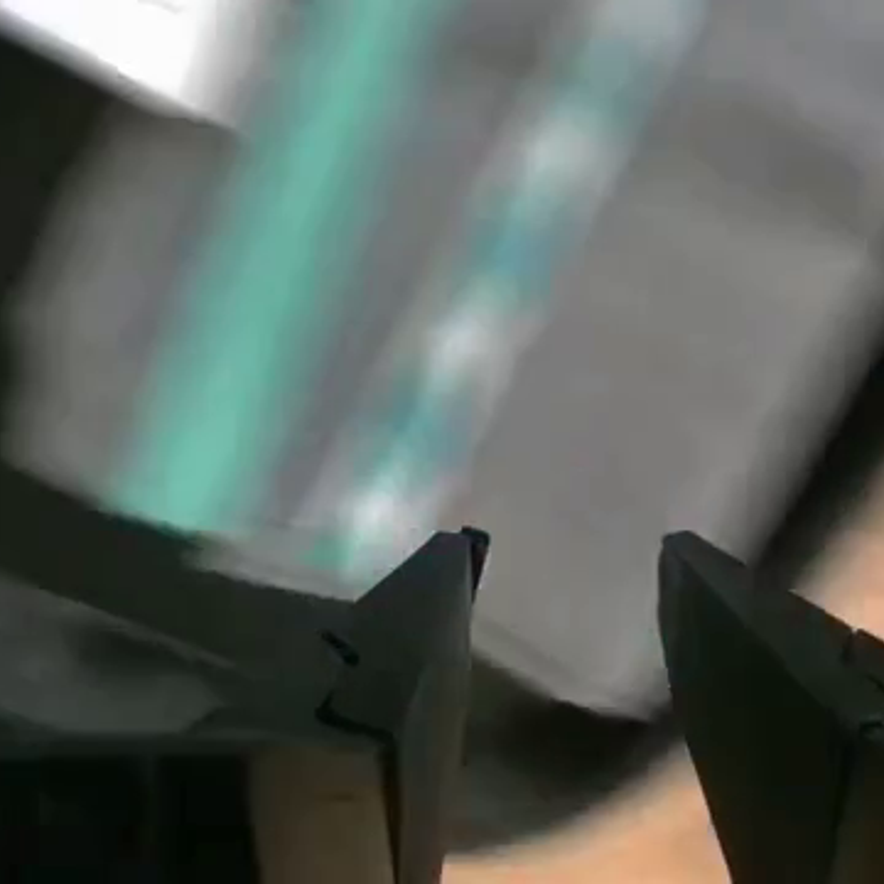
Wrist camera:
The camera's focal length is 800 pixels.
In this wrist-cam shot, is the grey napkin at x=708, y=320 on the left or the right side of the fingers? right
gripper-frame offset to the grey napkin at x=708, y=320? Right by 3.0 centimeters, up by 2.1 centimeters, forward by 6.5 centimeters.
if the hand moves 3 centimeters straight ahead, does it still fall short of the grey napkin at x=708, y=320 Yes.
